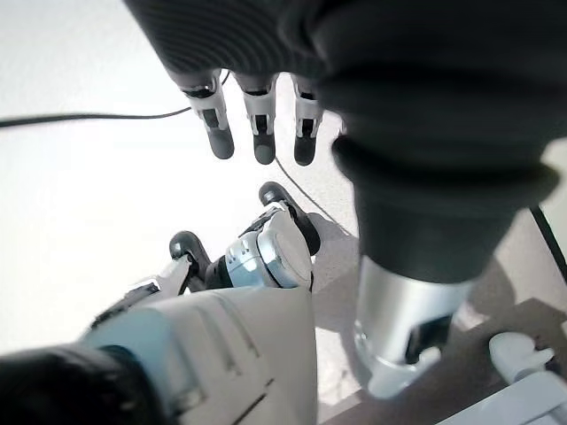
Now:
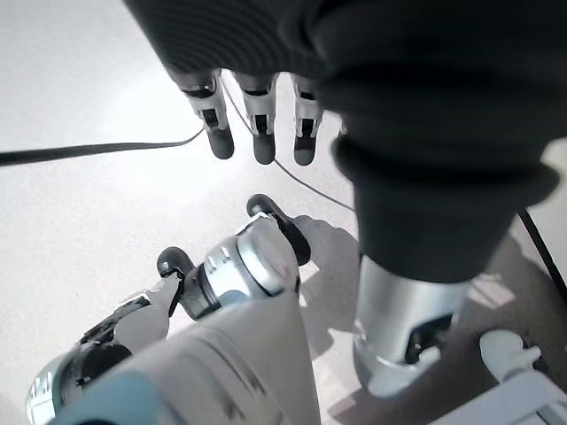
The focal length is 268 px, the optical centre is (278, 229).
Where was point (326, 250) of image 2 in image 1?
[335, 244]
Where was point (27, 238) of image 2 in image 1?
[43, 222]
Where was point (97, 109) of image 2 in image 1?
[118, 99]
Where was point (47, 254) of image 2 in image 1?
[61, 239]
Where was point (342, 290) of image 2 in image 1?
[350, 286]
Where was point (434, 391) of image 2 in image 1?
[441, 394]
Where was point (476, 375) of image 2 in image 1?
[485, 379]
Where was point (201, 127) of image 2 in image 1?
hidden
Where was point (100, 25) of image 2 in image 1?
[125, 18]
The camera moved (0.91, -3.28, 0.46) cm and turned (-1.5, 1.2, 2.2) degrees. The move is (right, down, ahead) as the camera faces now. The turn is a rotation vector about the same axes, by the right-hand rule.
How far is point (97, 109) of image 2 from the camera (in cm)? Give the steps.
Same point in image 1: (118, 99)
Lens distortion: small
With the camera's turn undone = (118, 99) rotated by (1.5, -1.2, -2.2) degrees = (103, 95)
Parallax in y = 95 - 109 = -14 px
Pixels from centre = 95 - 229 = -134 px
Depth = (focal length × move down - pixels from centre × move ahead) / parallax = (268 × (-3.28) - (-134) × 0.46) / (-14) = (-879.04 - (-61.64)) / (-14) = -817.4 / (-14) = 58.4 cm
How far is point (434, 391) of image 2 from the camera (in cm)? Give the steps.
Same point in image 1: (441, 394)
Lens distortion: small
With the camera's turn undone = (441, 394) rotated by (1.5, -1.2, -2.2) degrees = (437, 376)
Parallax in y = 376 - 391 = -15 px
Pixels from centre = 376 - 229 = 147 px
Depth = (focal length × move down - pixels from centre × move ahead) / parallax = (268 × (-3.28) - 147 × 0.46) / (-15) = (-879.04 - 67.62) / (-15) = -946.66 / (-15) = 63.1 cm
